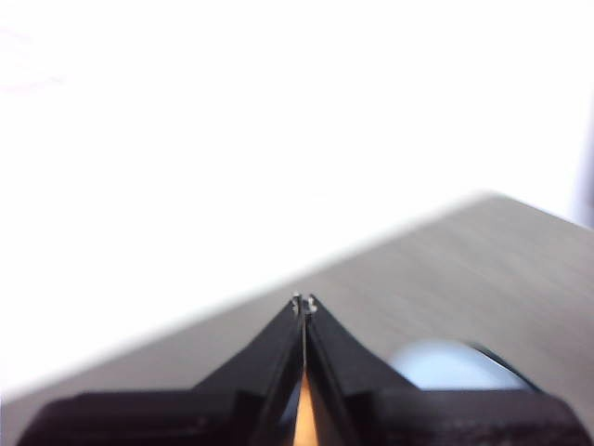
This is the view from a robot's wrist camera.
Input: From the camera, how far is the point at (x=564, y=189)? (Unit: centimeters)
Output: Estimated at 138.7 centimeters.
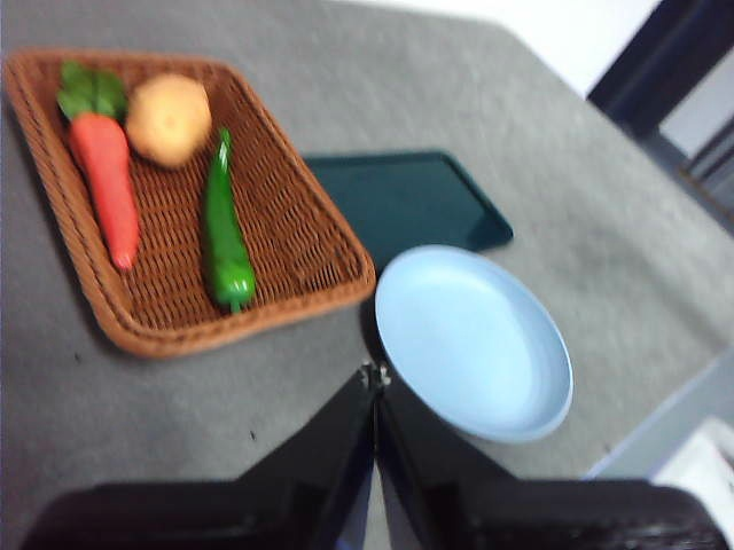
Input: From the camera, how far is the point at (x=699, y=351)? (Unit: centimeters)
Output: Estimated at 63.7 centimeters.
